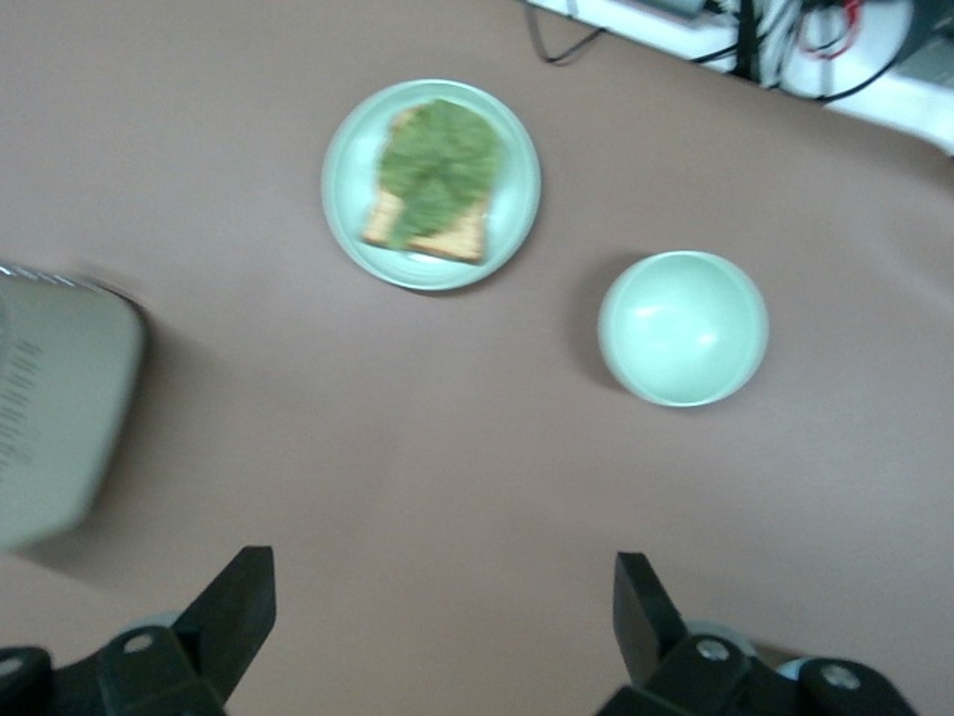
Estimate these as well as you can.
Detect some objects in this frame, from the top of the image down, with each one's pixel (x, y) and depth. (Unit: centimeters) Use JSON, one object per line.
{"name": "mint green plate", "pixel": [352, 155], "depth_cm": 55.7}
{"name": "green lettuce leaf", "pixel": [444, 157], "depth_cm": 53.8}
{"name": "bread slice", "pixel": [464, 240], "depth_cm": 54.2}
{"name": "mint green bowl", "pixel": [678, 328], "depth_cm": 54.3}

